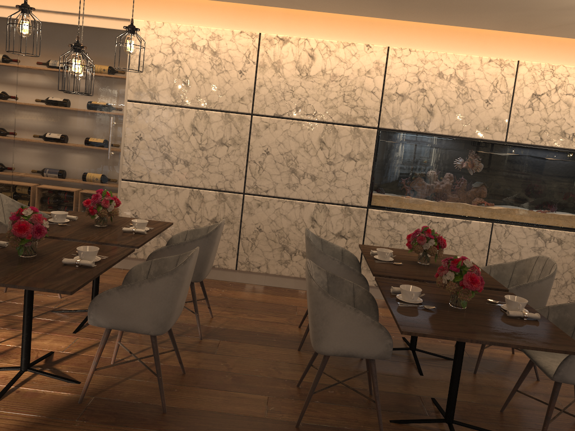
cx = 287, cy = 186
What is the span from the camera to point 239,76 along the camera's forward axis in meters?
4.86

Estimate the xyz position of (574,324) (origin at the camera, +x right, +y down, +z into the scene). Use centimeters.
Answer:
(175, 84, 302)

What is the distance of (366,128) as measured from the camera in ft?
16.0

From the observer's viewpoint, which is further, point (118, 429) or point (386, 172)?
point (386, 172)

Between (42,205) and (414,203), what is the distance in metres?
3.78

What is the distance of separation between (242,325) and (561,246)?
3.25m

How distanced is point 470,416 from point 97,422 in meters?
2.15

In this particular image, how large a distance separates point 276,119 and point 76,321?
2.52 meters

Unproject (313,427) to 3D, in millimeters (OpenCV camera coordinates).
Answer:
(143, 1322, 2721)

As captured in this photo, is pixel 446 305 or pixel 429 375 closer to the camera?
pixel 446 305

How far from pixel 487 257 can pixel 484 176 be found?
812 millimetres

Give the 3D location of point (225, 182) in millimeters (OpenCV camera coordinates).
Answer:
(-620, -44, 4969)

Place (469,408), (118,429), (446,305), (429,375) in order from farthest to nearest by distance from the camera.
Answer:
(429,375)
(469,408)
(446,305)
(118,429)

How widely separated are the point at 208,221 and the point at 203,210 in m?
0.13

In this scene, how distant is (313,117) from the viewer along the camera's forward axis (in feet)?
16.0

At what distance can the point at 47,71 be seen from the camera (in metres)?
4.96

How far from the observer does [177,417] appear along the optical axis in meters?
2.68

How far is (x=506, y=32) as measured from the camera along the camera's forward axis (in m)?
4.75

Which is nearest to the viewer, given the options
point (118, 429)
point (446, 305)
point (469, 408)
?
point (118, 429)

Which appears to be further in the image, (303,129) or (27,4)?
(303,129)

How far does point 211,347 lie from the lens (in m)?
3.57

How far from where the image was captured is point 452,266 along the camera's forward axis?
276cm

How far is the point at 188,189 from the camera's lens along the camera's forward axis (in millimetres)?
4992
